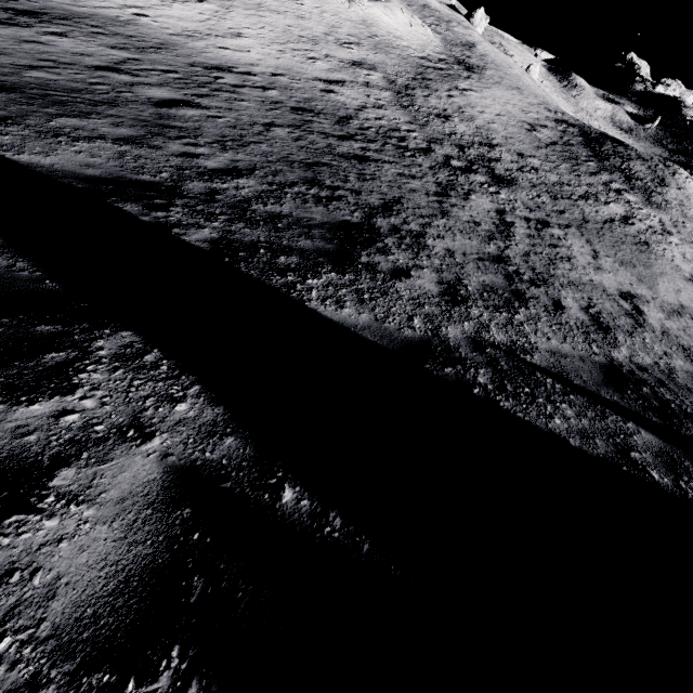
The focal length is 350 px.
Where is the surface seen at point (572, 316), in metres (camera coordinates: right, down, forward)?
(5.02, -0.66, 7.70)

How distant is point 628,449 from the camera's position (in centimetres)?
412

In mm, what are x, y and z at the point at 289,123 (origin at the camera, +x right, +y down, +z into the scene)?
(-2102, -8228, 12812)

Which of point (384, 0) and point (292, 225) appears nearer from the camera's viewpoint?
point (292, 225)

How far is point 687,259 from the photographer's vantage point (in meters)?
16.7

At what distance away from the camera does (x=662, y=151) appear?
78.1 m

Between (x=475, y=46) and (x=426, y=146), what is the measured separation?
142ft

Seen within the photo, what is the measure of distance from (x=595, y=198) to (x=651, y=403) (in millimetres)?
18623

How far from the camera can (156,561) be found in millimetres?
1789

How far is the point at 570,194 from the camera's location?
725 inches

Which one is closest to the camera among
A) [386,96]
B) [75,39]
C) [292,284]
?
[292,284]

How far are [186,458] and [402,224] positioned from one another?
7758mm

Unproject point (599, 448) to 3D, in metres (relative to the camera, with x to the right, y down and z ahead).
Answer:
(2.88, 1.17, 3.95)

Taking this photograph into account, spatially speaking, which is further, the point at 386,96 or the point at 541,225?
the point at 386,96

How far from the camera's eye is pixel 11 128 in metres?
6.48

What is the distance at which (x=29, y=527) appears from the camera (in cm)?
171

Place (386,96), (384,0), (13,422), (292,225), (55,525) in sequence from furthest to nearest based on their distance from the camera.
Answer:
1. (384,0)
2. (386,96)
3. (292,225)
4. (13,422)
5. (55,525)

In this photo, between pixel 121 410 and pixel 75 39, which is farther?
pixel 75 39

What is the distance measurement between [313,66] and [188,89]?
35.8 feet

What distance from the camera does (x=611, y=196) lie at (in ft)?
66.5

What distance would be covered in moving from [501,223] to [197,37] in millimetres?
17880

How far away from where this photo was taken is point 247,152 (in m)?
9.44

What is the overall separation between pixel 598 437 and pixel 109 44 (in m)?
19.9
